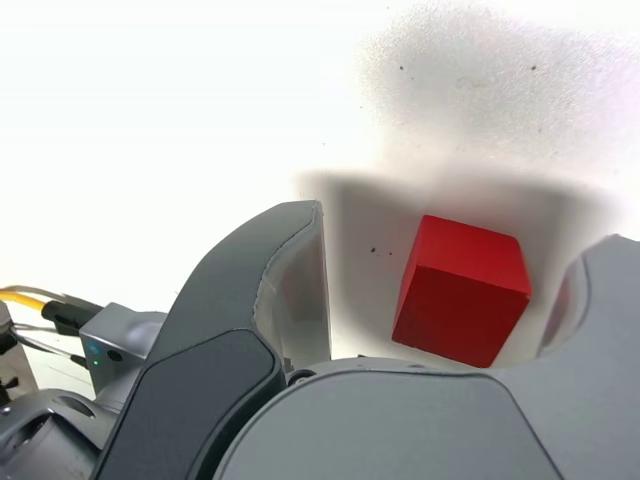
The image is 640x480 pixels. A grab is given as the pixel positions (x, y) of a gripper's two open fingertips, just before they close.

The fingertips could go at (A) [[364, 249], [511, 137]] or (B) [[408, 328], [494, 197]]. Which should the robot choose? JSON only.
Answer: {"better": "B", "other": "slips"}

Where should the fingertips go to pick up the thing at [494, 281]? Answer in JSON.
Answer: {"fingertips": [[395, 313], [533, 223]]}

